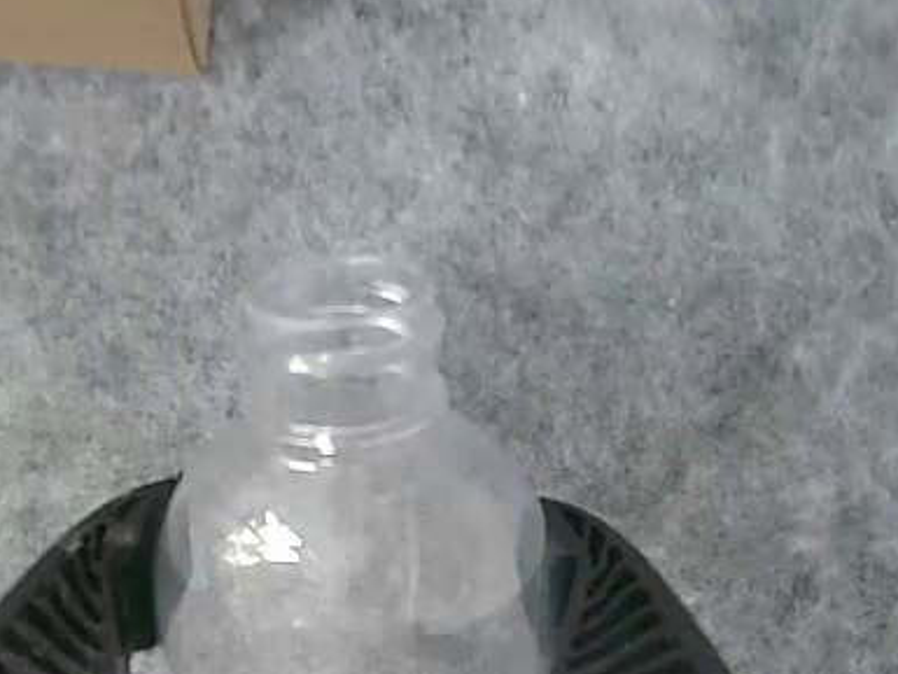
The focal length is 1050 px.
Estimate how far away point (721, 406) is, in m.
0.192
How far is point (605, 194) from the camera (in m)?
0.192
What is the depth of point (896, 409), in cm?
19.5
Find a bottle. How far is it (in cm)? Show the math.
Location: (351, 586)
Endpoints: (159, 585), (542, 585)
Apparent size = 542 − 159 = 383 px
Actual size ≈ 4.5 cm
Depth = focal length × actual size / apparent size = 1050 × 4.5 / 383 = 12.3 cm
